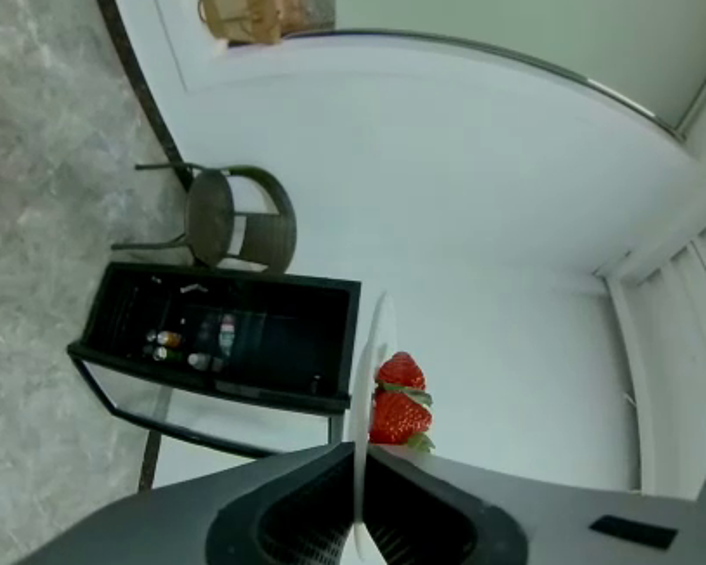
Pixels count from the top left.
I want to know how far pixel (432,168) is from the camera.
It's 1121 mm away.
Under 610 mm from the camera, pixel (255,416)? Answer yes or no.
no
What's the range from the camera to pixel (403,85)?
I'd say 854 mm.
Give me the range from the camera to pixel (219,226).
Close to 1134 mm.
